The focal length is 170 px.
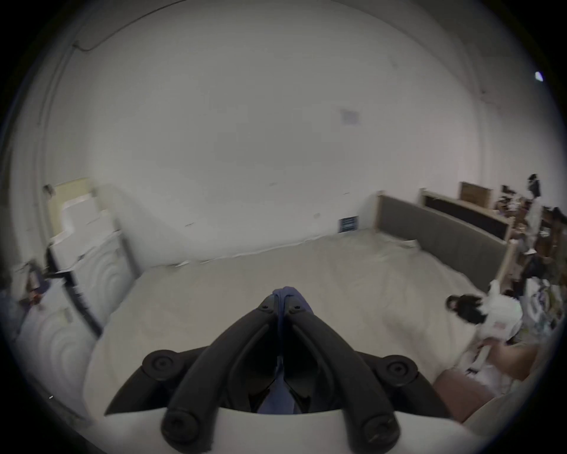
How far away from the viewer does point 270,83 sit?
0.899 meters

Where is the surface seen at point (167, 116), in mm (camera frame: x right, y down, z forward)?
(-812, -775, 807)

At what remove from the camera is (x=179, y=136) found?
0.888 m

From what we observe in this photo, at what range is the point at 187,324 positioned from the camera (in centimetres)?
58.1

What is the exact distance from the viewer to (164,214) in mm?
1026

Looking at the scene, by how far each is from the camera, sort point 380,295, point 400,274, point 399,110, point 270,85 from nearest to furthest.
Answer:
point 380,295
point 400,274
point 270,85
point 399,110

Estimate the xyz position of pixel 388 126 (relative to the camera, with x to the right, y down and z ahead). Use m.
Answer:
(0.989, -0.960, 1.197)

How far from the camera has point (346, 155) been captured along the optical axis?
3.976ft

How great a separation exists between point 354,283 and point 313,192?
737mm

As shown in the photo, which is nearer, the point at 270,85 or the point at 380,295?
the point at 380,295

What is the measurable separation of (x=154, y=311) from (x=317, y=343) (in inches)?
37.93

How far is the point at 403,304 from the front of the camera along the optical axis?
0.588 m

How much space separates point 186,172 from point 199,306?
2.819 ft

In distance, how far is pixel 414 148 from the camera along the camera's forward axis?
4.409 feet

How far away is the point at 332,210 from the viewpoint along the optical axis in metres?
1.340

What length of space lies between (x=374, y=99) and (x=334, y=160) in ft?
2.571

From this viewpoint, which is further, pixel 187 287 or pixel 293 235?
pixel 293 235

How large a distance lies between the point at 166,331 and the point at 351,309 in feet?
2.704

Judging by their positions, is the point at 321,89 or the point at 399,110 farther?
the point at 399,110

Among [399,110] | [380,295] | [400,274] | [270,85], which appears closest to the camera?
[380,295]

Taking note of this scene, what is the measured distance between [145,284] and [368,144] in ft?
6.624

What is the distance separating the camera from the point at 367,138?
1199mm

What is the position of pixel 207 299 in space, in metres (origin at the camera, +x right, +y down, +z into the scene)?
(-0.387, 0.368, 0.746)
